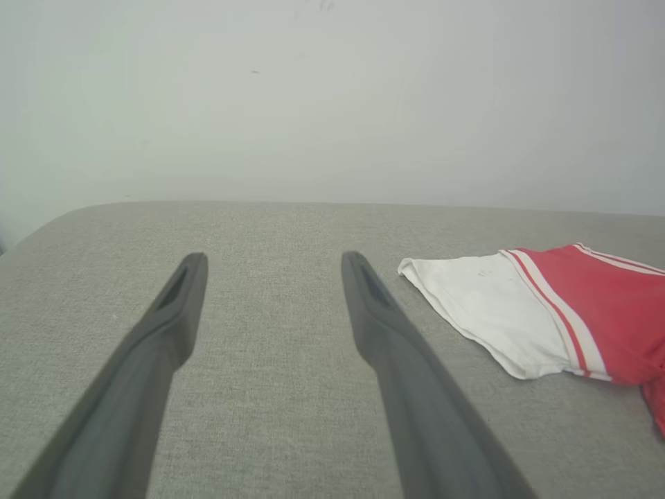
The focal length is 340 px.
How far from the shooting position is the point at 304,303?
0.29m

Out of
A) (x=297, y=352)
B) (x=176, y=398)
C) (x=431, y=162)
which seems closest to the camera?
(x=176, y=398)

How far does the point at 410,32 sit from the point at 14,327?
622mm

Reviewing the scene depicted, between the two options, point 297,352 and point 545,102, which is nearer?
point 297,352

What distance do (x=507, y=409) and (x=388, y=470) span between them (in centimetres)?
8.9

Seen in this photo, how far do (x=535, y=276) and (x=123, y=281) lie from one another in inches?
15.08

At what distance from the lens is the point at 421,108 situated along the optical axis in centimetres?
58.7

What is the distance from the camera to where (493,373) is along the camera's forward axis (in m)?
0.25

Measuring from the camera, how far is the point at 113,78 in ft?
1.68

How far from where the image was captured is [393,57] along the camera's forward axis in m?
0.54

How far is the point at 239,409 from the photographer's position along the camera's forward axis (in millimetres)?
205

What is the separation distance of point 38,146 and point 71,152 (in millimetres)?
65

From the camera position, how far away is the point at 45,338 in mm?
233

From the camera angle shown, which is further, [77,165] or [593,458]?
[77,165]

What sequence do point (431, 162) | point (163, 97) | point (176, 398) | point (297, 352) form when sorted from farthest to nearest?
point (431, 162) → point (163, 97) → point (297, 352) → point (176, 398)

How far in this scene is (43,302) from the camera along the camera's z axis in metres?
0.26

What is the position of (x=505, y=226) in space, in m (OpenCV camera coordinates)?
(0.212, -0.029, 0.446)

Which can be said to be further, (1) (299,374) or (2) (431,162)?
(2) (431,162)

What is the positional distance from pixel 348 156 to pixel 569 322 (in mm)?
434

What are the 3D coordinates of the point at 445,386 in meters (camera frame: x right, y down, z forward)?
(0.021, 0.025, 0.066)

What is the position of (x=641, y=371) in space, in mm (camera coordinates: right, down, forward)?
(197, 78, 233)

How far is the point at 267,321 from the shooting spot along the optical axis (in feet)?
0.87

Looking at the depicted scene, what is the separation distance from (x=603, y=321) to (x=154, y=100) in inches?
25.75
